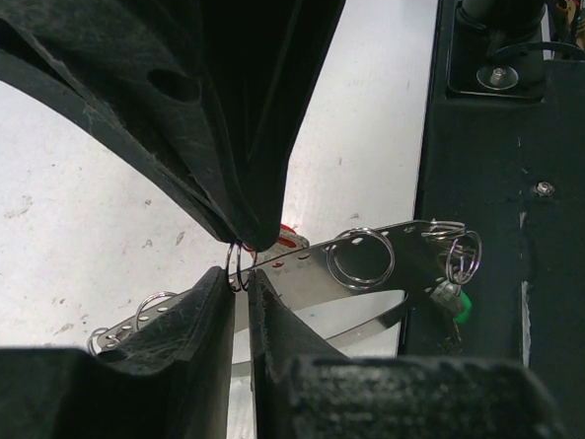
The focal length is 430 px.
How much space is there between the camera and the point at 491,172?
12.31 inches

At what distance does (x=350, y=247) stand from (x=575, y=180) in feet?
0.75

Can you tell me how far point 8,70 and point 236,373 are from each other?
216 millimetres

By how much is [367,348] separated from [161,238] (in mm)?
161

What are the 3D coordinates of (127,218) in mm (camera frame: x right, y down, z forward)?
(-126, -1, 315)

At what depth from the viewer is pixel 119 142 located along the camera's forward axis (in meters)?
0.09

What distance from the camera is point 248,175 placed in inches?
4.02

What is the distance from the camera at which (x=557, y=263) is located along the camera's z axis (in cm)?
27.3

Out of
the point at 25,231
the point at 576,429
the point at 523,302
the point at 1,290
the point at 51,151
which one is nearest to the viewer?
the point at 576,429

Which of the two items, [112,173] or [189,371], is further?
[112,173]

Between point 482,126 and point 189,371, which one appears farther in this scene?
point 482,126

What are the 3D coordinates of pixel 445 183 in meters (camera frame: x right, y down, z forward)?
(0.107, -0.025, 0.311)

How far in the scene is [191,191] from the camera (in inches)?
3.99

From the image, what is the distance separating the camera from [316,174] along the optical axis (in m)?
0.33

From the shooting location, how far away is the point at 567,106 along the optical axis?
0.34 meters

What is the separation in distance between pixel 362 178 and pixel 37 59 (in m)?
0.27

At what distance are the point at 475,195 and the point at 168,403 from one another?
0.29 metres

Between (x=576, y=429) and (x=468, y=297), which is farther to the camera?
(x=468, y=297)

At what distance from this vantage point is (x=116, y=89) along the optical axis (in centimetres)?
6.8

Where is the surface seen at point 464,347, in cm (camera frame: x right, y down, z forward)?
(9.7, 7.3, 25.0)

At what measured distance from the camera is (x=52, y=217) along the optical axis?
0.32 m

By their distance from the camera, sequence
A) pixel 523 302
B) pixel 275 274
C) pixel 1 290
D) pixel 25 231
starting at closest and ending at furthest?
pixel 275 274, pixel 523 302, pixel 1 290, pixel 25 231

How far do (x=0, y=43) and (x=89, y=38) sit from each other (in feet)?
0.07
